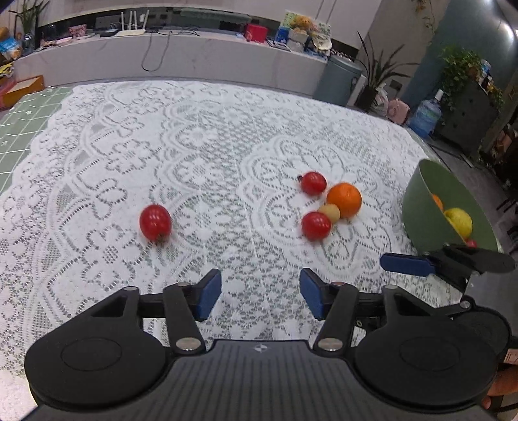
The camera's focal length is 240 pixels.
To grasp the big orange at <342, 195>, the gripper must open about 4.2 cm.
